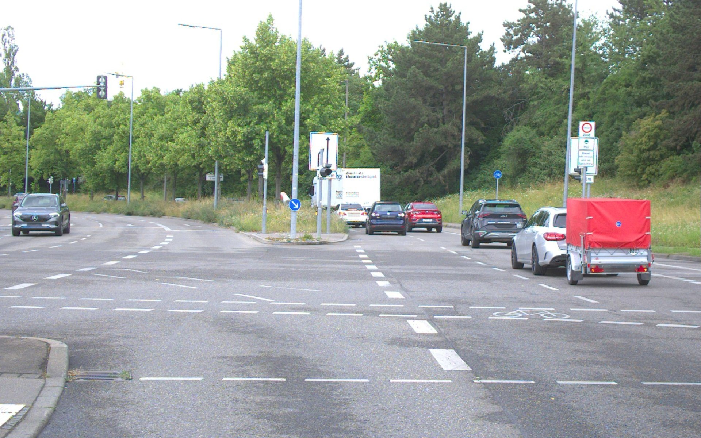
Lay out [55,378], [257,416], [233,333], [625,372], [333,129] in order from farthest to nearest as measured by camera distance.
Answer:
[333,129], [233,333], [625,372], [55,378], [257,416]

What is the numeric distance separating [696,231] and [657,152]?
29.6 m

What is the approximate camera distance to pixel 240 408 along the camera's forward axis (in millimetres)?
8987

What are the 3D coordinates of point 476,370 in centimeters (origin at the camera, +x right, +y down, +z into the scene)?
(113, 137, 1103)

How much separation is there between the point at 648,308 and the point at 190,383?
9.82 m

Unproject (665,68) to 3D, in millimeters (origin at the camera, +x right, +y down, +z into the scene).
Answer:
(18302, -8364, 72124)

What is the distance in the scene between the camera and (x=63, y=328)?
13830 mm

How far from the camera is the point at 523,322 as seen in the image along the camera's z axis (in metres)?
15.6

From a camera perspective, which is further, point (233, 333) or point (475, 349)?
point (233, 333)

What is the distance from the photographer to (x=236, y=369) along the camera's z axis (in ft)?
35.6

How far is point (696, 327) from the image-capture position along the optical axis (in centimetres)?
1535

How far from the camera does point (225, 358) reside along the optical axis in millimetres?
11655

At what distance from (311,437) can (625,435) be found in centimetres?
203

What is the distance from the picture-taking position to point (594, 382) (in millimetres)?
10450

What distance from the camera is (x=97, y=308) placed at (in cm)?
1676

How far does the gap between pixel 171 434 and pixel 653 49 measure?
7303 cm

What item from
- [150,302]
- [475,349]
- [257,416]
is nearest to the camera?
[257,416]

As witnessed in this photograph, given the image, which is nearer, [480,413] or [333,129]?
[480,413]

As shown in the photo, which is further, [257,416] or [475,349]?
[475,349]

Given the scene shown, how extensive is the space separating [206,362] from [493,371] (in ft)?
8.45

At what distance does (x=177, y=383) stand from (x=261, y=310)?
6650 millimetres

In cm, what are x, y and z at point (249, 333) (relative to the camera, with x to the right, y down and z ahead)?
(-108, 129, 1376)

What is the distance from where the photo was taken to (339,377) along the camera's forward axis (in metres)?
10.5
